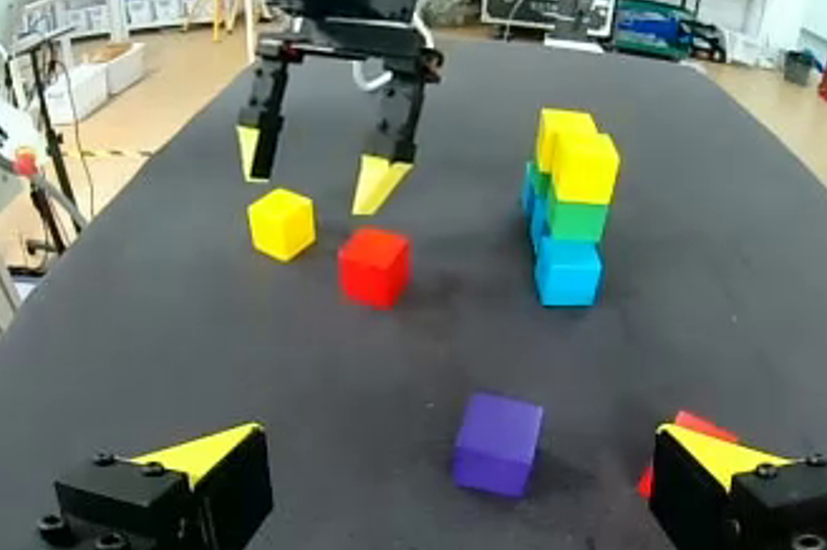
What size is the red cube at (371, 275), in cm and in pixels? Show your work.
Actual size ≈ 4.2 cm
Edges: (365, 304), (381, 230)
Size in pixels = √((381 − 365)² + (304 − 230)²) = 76 px
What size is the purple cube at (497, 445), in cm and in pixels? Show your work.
Actual size ≈ 2.9 cm
Edges: (460, 436), (536, 455)
Size in pixels = √((536 − 460)² + (455 − 436)²) = 78 px
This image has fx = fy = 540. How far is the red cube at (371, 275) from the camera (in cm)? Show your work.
Depth = focal length × actual size ÷ size in pixels = 540 × 4.2 ÷ 76 = 29.8 cm
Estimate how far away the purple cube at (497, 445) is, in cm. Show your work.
Depth = focal length × actual size ÷ size in pixels = 540 × 2.9 ÷ 78 = 20.1 cm
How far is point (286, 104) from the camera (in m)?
0.531
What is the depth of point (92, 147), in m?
2.257
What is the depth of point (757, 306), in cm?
30.8
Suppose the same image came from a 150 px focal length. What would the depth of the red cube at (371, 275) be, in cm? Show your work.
Depth = focal length × actual size ÷ size in pixels = 150 × 4.2 ÷ 76 = 8.3 cm
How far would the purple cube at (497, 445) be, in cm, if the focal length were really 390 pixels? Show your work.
Depth = focal length × actual size ÷ size in pixels = 390 × 2.9 ÷ 78 = 14.5 cm
